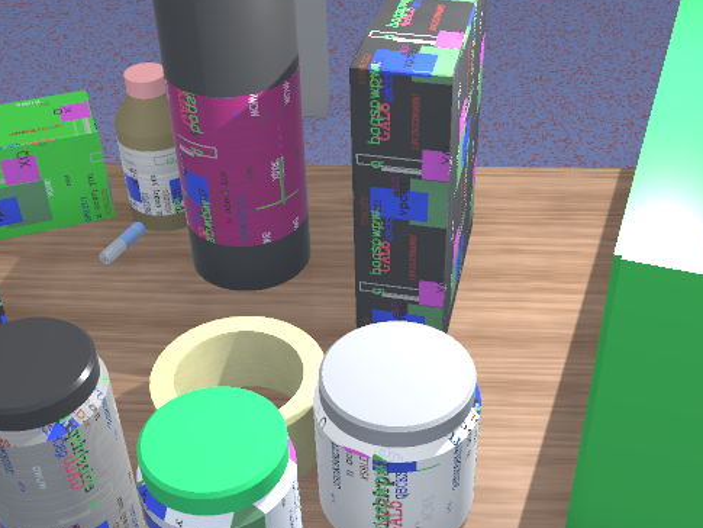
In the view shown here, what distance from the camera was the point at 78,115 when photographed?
2.557ft

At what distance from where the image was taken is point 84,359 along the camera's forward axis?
1.578 ft

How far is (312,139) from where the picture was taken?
7.252 ft

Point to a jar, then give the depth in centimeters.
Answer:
(50, 450), 47.1 centimeters

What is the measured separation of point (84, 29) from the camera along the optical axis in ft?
8.710

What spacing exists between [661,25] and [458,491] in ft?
7.582

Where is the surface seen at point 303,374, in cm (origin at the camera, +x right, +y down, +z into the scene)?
(-2.8, 6.5, 59.7)

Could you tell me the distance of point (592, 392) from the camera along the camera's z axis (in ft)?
1.584

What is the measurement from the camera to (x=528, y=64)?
2458 mm

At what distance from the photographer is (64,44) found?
2.593 m

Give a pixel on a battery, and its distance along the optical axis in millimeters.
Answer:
[122, 242], 767 millimeters

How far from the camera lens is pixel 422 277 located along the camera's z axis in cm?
63.0

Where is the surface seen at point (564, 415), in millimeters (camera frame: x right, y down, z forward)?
(132, 94, 632)

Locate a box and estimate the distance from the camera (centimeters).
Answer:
(31, 166), 76.0 centimeters
